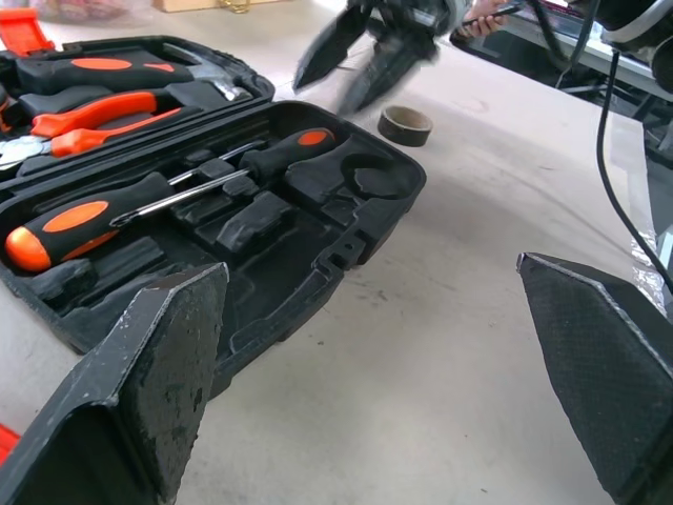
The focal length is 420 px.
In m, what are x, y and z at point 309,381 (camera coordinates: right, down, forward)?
(-0.012, 0.056, 0.185)

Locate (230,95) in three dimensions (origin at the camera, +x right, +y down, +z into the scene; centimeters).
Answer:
(-8.2, -12.4, 32.0)

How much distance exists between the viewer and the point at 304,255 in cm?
22.7

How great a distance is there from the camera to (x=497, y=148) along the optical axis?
0.417 meters

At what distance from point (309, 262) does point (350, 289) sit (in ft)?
0.093

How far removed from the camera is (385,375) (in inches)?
7.76

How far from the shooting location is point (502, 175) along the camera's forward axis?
0.381 meters

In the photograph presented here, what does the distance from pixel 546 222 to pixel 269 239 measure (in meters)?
0.236

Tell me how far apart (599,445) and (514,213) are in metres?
0.292

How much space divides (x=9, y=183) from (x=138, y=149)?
64 millimetres

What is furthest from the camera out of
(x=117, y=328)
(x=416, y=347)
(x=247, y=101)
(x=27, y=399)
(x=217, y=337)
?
(x=247, y=101)

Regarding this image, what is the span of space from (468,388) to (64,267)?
19.2cm

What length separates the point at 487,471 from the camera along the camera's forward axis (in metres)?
0.174

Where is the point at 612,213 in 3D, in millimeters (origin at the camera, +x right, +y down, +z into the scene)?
(253, -39, 377)

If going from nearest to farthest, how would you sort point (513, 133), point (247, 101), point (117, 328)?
point (117, 328), point (247, 101), point (513, 133)

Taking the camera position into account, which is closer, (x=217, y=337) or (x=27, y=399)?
(x=217, y=337)

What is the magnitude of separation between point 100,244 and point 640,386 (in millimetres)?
210

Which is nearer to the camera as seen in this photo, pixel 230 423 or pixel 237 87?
pixel 230 423

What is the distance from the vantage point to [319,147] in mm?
298

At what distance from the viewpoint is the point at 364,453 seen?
168 millimetres

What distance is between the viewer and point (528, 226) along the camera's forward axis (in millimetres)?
327

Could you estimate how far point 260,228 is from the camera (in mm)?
224

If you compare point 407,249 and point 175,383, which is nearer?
point 175,383
